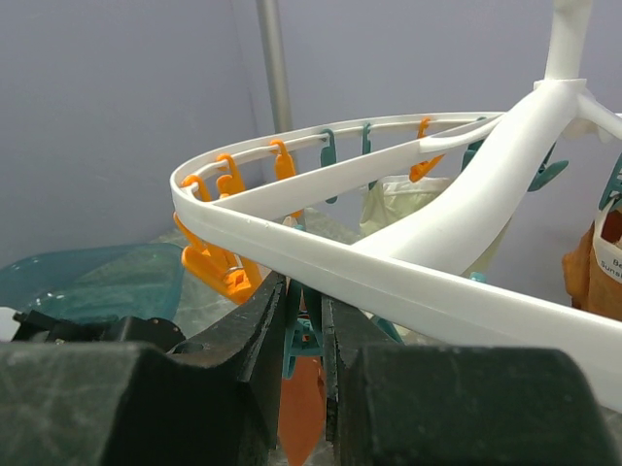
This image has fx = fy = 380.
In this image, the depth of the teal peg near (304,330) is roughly 0.140 m.
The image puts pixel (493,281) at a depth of 0.595 m.
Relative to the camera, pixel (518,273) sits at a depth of 0.554 m.
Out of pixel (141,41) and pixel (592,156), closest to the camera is pixel (592,156).
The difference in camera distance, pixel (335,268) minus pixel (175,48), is -0.634 m.
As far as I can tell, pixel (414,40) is 0.532 m from the camera.
